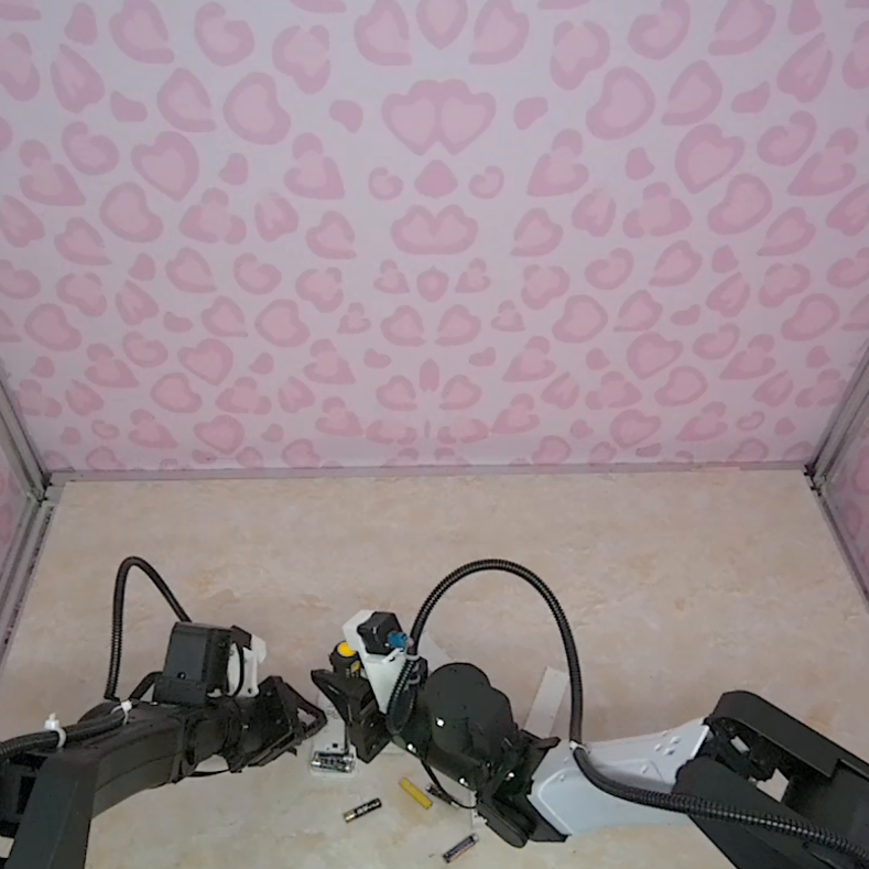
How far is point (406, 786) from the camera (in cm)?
91.7
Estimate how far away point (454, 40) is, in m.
0.832
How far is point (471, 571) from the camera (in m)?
0.734
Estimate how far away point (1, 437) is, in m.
1.169
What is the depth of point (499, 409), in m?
1.178
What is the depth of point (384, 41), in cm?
83.2
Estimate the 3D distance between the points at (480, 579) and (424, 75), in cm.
53.4
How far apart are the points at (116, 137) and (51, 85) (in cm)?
7.5
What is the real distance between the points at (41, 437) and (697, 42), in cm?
96.5
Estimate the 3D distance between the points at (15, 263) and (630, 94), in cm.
73.0
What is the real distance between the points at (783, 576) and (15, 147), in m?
1.080
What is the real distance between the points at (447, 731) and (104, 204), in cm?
70.8
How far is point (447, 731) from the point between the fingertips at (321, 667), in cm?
20.2
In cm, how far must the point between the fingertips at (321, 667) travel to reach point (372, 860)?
21.3
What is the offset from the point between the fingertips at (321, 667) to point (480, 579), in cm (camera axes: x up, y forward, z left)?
9.7, -12.0, -15.2
